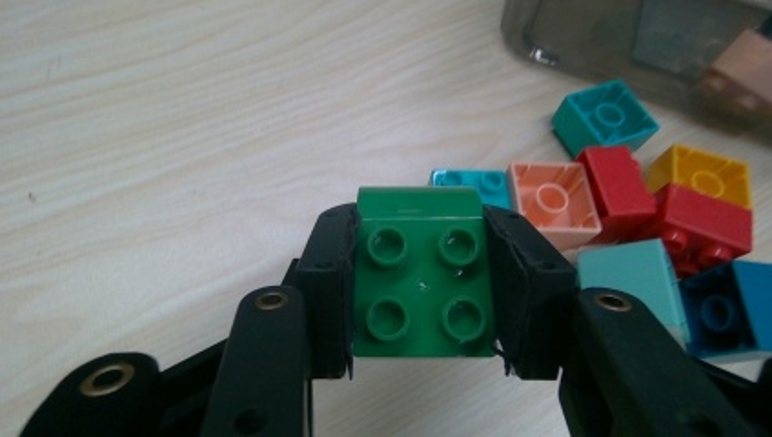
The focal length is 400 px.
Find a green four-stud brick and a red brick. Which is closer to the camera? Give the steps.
Green four-stud brick: at (419, 274), depth ≈ 9.5 cm
Red brick: at (621, 177), depth ≈ 15.6 cm
Compare the depths: 9.5 < 15.6
Closer: green four-stud brick
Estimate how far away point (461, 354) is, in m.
0.091
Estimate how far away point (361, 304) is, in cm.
9.3
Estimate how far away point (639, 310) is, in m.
0.068
